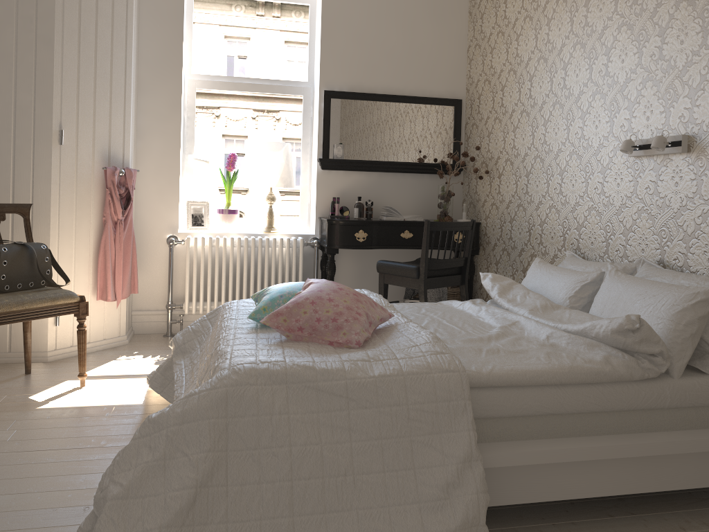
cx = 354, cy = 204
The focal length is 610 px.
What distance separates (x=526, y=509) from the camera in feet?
6.42

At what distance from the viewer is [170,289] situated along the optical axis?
13.4 ft

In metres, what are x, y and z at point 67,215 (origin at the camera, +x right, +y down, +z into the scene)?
(-1.65, 0.07, 3.52)

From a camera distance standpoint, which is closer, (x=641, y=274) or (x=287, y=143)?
(x=641, y=274)

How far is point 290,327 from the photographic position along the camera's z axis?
6.58 feet

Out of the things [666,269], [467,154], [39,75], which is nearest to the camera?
[666,269]

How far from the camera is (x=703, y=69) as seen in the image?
236 cm

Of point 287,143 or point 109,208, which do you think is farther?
point 287,143

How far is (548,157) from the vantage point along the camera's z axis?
3.45 metres

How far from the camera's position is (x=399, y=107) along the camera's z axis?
14.8 feet

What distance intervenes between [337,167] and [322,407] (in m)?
2.87

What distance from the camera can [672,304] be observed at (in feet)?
6.73

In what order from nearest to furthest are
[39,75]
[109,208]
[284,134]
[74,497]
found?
[74,497] < [39,75] < [109,208] < [284,134]

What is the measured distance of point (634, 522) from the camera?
1896mm

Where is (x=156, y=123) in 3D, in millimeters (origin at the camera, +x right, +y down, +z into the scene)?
(-1346, -550, 4159)

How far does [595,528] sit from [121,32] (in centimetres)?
355

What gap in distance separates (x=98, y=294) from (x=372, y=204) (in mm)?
1904

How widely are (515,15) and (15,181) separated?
3134mm

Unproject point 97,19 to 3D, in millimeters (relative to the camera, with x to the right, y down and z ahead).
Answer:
(-1530, -1098, 3635)

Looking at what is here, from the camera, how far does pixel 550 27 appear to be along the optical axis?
347cm

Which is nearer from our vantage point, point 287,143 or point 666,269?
point 666,269

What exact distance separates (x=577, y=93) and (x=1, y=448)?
9.95 ft

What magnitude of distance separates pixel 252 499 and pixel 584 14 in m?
2.77
